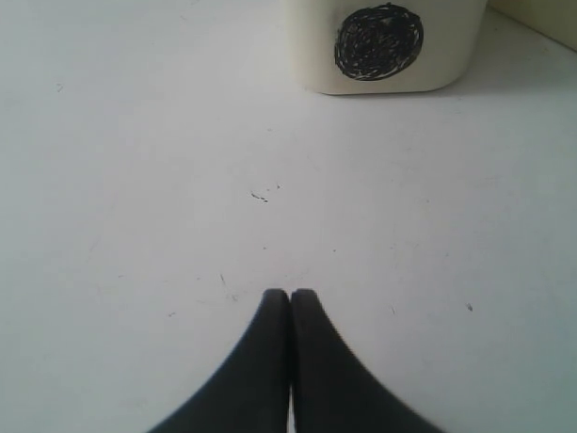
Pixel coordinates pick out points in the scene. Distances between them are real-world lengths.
From pixel column 397, row 126 to pixel column 261, row 226 it is 0.14m.
Pixel column 245, row 69 appears at a camera distance of 0.44m.
Checking pixel column 261, row 226 against pixel column 397, row 126, the one with less depth is pixel column 261, row 226.
Of the two, pixel column 519, row 392 and pixel column 496, row 17, the farther is pixel column 496, row 17.
In camera coordinates, pixel column 571, row 260 has a depth of 0.27m.
